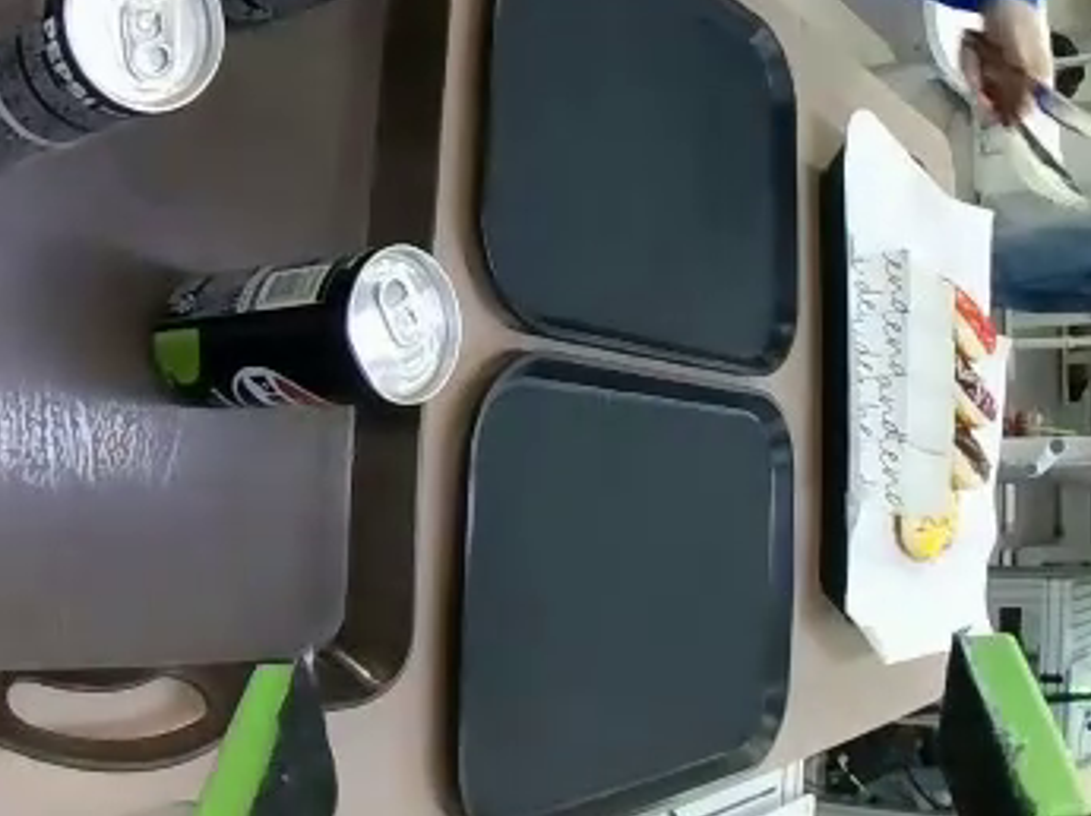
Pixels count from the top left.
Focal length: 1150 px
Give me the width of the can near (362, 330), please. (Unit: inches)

1.8 in.

